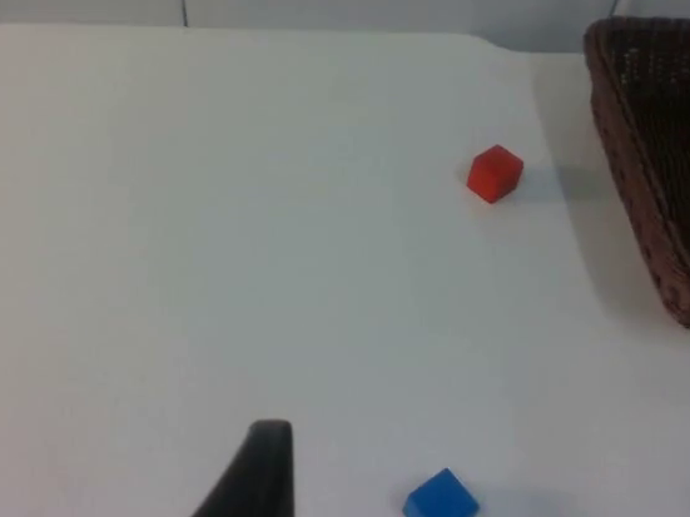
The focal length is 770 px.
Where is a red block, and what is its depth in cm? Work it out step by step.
Pixel: (492, 174)
Endpoints: (478, 195), (510, 151)
Size in the image = sqrt((510 - 478)^2 + (195 - 151)^2) = 54 px
Physical size: about 4.0 cm
Distance = focal length * physical size / size in the image = 770 * 4.0 / 54 = 57.0 cm
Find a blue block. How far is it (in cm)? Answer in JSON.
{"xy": [440, 506], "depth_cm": 42.3}
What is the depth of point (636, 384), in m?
0.50
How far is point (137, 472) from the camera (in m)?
0.45
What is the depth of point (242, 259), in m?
0.55
